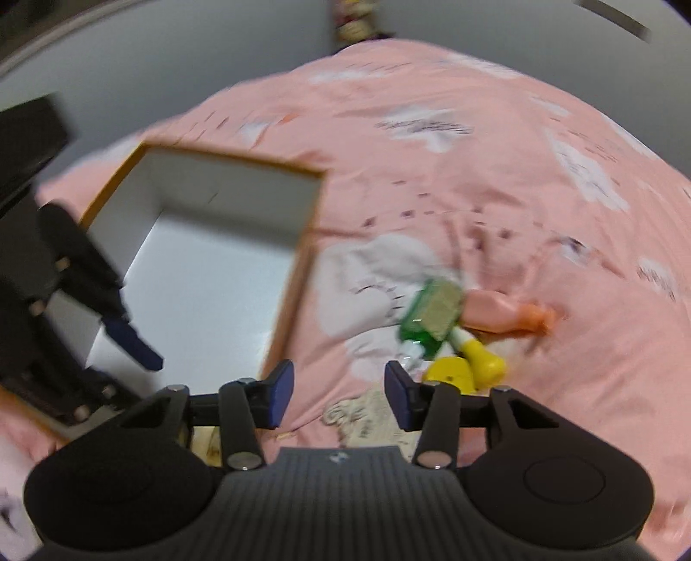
Query: Which of these two is further from the camera: the spot at pixel [314, 317], the spot at pixel [353, 30]? Reply in plain English.
Result: The spot at pixel [353, 30], it's more distant.
Query: Give an estimate of the distance between the spot at pixel [353, 30] and the spot at pixel [312, 77]. Give it in centimetres. Reply in plain English.
Result: Close to 144.1 centimetres.
Query: Quick one: depth of the spot at pixel [312, 77]? Give it in centimetres. Reply in plain English.
Result: Somewhere near 63.3 centimetres.
